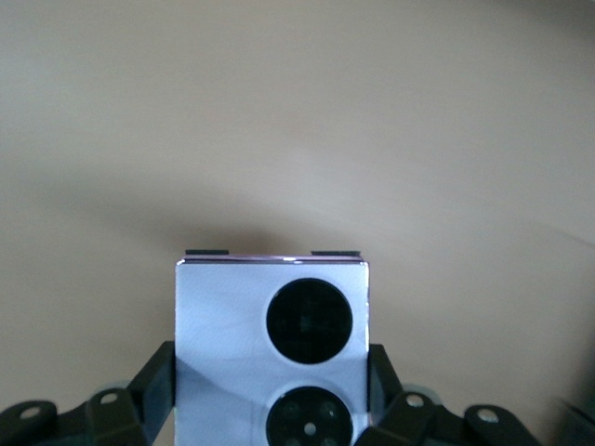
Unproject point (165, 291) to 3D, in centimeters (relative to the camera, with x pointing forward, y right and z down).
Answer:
(28.9, -10.8, 5.4)

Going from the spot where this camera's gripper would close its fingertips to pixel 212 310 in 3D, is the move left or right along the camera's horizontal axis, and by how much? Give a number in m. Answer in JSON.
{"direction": "left", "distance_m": 0.023}

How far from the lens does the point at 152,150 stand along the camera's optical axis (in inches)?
11.19

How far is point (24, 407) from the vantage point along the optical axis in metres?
0.102

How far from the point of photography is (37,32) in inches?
10.91

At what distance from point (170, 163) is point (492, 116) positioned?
26.3 cm

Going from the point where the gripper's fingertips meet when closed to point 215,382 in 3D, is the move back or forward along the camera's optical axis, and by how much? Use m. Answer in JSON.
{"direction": "back", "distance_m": 0.025}

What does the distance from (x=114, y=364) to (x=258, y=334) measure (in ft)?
0.707

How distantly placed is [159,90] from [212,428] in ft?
0.810

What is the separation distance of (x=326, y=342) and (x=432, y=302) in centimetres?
19.0

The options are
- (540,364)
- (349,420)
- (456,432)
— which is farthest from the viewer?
(540,364)

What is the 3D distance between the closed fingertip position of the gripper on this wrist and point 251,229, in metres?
0.141

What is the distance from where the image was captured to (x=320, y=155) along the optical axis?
289mm

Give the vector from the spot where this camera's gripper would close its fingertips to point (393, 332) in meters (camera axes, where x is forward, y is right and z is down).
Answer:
(0.134, 0.089, 0.030)

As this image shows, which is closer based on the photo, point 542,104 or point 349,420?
point 349,420

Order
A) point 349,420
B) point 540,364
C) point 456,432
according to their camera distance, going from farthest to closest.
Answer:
1. point 540,364
2. point 349,420
3. point 456,432

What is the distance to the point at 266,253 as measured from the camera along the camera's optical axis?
291mm

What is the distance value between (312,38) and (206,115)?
104 millimetres

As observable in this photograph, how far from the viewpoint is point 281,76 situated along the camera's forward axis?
0.285 meters

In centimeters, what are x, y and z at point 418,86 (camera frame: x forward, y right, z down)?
(28.9, 9.6, -11.1)

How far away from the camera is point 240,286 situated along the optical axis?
0.138 m

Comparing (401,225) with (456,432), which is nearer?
(456,432)

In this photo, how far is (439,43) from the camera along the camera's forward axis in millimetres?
289

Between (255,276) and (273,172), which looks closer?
(255,276)

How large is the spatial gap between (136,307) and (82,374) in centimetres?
7.1

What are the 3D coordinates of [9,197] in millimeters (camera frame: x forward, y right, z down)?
(282, -229, -21)

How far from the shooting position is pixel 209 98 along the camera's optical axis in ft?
0.932
